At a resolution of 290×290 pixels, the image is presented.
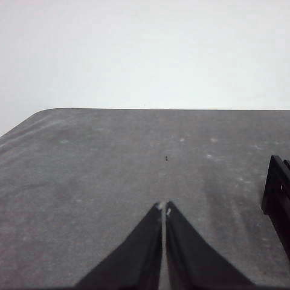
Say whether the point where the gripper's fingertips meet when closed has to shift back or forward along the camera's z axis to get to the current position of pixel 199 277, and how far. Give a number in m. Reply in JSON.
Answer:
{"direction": "back", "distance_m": 0.054}

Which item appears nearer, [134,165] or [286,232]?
[286,232]

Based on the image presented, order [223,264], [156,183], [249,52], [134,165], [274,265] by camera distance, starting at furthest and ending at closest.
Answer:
[249,52], [134,165], [156,183], [274,265], [223,264]

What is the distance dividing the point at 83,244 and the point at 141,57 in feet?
1.690

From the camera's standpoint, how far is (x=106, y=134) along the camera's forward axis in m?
0.603

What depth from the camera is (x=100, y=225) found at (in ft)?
1.112

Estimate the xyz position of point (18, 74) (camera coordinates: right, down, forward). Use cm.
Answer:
(-32.7, -18.6, 74.5)

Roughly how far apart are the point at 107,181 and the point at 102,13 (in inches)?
17.48

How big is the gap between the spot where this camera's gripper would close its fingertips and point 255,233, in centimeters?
23.7

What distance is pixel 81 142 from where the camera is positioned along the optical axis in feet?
1.871

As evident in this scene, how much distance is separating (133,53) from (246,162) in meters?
0.404

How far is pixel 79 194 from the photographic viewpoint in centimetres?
40.1

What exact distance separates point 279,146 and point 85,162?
367 millimetres

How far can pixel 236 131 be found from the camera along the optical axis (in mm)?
591

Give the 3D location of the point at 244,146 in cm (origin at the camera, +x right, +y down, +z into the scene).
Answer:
(19.5, 0.3, 52.3)

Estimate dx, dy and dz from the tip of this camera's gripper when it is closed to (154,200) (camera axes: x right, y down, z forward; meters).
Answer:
(0.003, 0.047, 0.256)

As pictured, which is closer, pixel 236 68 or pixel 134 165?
pixel 134 165

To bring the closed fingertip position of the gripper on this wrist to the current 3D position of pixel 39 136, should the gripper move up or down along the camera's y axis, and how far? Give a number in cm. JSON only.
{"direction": "up", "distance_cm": 4.7}

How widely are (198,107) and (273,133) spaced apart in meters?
0.223

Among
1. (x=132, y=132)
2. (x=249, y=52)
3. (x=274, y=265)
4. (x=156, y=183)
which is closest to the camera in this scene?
(x=274, y=265)

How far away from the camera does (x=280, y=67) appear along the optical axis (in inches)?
26.53

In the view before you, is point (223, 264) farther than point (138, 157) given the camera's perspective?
No

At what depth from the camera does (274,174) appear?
313 millimetres

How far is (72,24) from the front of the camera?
26.94 inches

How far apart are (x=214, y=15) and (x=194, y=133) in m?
0.292

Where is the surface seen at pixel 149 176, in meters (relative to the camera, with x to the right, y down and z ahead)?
(0.007, 0.050, 0.439)

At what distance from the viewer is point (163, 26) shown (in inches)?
26.18
